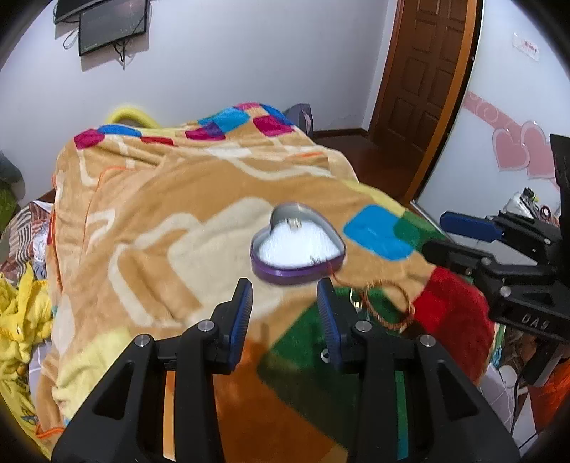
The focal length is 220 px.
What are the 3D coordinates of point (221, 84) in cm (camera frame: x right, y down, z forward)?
(-40.2, -90.1, 110.5)

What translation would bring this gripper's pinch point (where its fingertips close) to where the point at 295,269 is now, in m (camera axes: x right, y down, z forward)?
(0.010, 0.004, 0.082)

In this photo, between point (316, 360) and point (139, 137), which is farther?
point (139, 137)

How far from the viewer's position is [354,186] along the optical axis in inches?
14.81

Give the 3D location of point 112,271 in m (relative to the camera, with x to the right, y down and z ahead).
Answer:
(-0.207, 0.050, 0.197)

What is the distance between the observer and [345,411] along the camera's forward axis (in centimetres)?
13.0

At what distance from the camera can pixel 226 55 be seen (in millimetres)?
967

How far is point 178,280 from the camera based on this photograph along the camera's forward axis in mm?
213

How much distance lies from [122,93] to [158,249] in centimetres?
123.1

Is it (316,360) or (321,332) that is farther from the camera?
(321,332)

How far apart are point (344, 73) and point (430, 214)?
131.4cm

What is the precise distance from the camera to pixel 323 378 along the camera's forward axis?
0.509 feet

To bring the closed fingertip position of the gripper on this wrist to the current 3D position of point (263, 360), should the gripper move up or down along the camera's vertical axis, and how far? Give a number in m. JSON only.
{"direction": "down", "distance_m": 0.078}

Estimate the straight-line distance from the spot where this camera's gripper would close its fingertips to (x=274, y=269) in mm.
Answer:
85

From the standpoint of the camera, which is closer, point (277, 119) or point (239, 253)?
point (239, 253)

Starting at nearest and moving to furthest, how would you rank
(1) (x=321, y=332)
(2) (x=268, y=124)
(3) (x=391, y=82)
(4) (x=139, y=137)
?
(1) (x=321, y=332), (4) (x=139, y=137), (2) (x=268, y=124), (3) (x=391, y=82)

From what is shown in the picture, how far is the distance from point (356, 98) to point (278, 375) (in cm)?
216.2

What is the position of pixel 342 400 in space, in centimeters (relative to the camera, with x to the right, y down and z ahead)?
(4.8, 14.4, 13.8)

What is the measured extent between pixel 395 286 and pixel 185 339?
0.22 meters

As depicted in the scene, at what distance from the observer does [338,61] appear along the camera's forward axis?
4.367ft

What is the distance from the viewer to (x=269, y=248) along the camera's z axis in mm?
244

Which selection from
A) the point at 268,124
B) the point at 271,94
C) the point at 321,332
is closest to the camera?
the point at 321,332

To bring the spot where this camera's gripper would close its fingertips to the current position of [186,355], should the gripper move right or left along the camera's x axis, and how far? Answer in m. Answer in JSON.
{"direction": "left", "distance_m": 0.033}

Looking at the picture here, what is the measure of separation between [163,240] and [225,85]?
129.2 centimetres

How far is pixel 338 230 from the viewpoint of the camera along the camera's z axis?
0.961 feet

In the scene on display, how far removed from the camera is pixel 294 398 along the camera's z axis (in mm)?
135

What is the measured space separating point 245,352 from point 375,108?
88.47 inches
